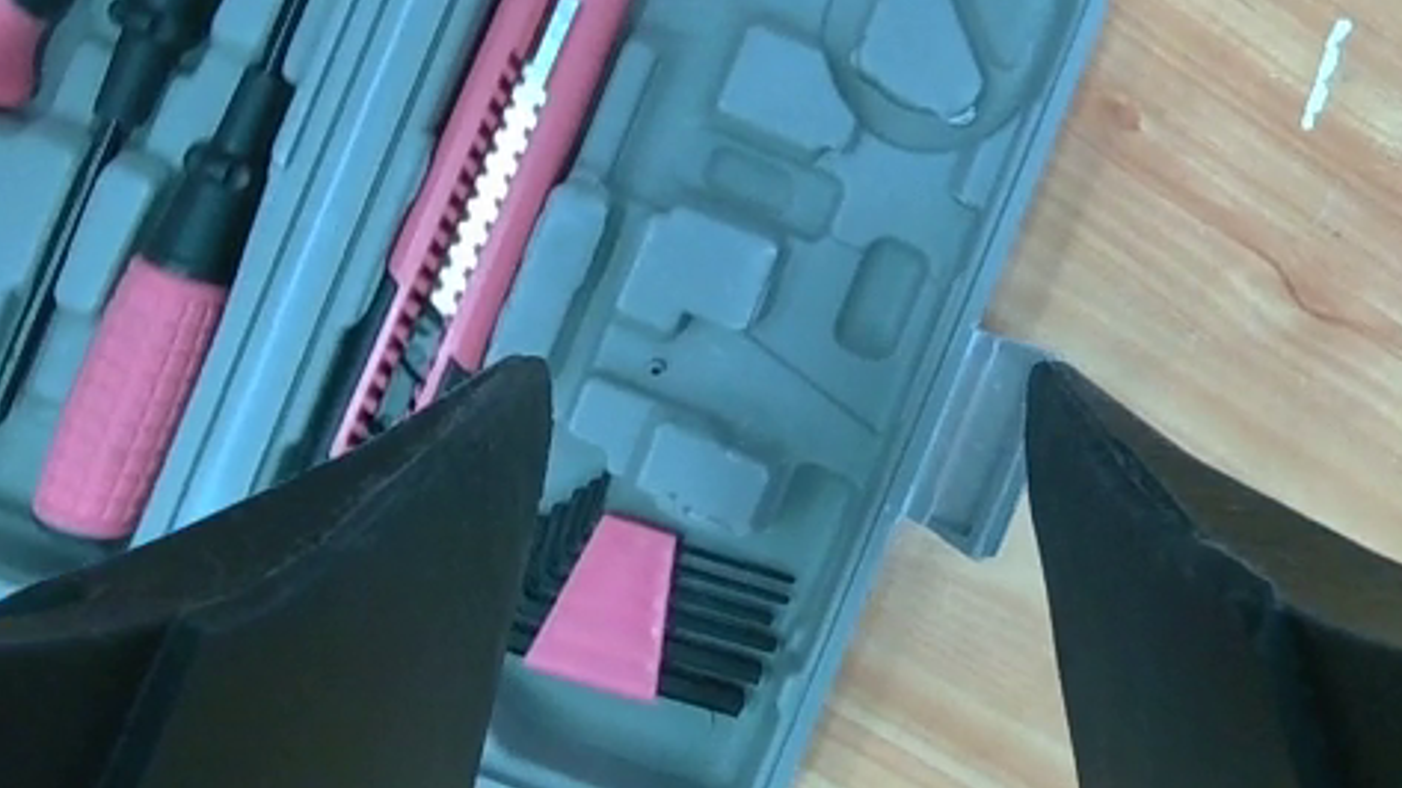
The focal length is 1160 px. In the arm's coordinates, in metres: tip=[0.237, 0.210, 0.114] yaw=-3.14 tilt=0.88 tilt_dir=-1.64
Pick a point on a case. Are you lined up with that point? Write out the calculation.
Case: at (772, 241)
Spot straight below the gripper: (766, 343)
Gap right in the image ≈ 0.001 m
Gap up in the image ≈ 0.021 m
Image right, in the arm's axes = (cos(yaw), sin(yaw)) = (cos(-3.14), sin(-3.14)) = (-1.000, -0.002)
Image up, in the arm's axes = (-sin(yaw), cos(yaw)) = (0.002, -1.000)
Move = gap right × image right + gap up × image up = 0.001 × (-1.000, -0.002) + 0.021 × (0.002, -1.000) = (-0.001, -0.021) m
New position = tip + move = (0.237, 0.210) + (-0.001, -0.021) = (0.236, 0.189) m
Distance to move = √((-0.001)² + (-0.021)²) = 0.021 m
Lined up (within 0.02 m)? 0.021 ≥ 0.02, so no
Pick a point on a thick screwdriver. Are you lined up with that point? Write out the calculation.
Thick screwdriver: at (146, 354)
Spot straight below the gripper: (766, 343)
Gap right in the image ≈ -0.117 m
Gap up in the image ≈ -0.001 m
Image right, in the arm's axes = (cos(yaw), sin(yaw)) = (cos(-3.14), sin(-3.14)) = (-1.000, -0.002)
Image up, in the arm's axes = (-sin(yaw), cos(yaw)) = (0.002, -1.000)
Move = gap right × image right + gap up × image up = -0.117 × (-1.000, -0.002) + (-0.001) × (0.002, -1.000) = (0.117, 0.001) m
New position = tip + move = (0.237, 0.210) + (0.117, 0.001) = (0.354, 0.211) m
Distance to move = √(0.117² + 0.001²) = 0.117 m
Lined up (within 0.02 m)? 0.117 ≥ 0.02, so no
